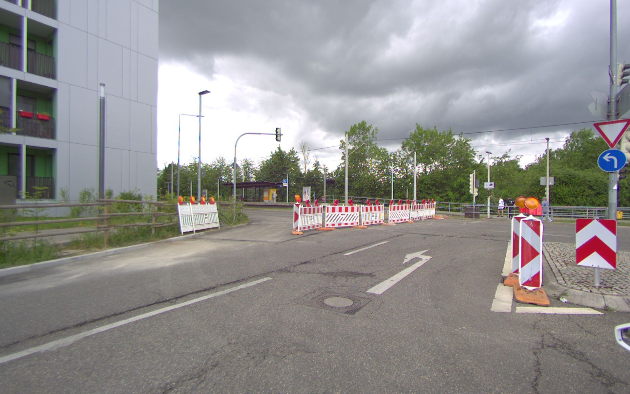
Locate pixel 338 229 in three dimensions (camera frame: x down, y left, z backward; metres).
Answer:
(1.23, -0.87, -13.53)

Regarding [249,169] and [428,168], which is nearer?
[428,168]

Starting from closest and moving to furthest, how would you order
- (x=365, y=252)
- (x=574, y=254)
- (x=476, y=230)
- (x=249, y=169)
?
1. (x=574, y=254)
2. (x=365, y=252)
3. (x=476, y=230)
4. (x=249, y=169)

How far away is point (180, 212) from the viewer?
36.6ft

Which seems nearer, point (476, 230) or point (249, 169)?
point (476, 230)

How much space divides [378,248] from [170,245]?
5796 mm

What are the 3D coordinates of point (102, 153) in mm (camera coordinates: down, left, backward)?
(-2397, 11654, -17482)

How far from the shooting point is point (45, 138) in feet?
50.5

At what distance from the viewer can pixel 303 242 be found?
9.79 meters

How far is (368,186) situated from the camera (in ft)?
151

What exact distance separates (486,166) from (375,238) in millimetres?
36704

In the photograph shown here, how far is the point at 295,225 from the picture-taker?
43.0ft

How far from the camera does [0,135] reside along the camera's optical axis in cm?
1406

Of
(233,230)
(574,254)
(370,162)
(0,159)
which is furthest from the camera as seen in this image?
(370,162)

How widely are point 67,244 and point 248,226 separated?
25.0ft

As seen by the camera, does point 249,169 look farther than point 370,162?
Yes

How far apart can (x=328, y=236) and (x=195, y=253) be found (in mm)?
4861

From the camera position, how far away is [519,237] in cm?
519

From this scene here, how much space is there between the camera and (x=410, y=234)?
12414mm

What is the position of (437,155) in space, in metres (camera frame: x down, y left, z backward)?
(-5.06, -14.50, -38.94)

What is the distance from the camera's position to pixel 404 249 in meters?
8.99

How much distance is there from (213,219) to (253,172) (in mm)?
51047

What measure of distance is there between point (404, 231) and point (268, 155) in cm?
5122
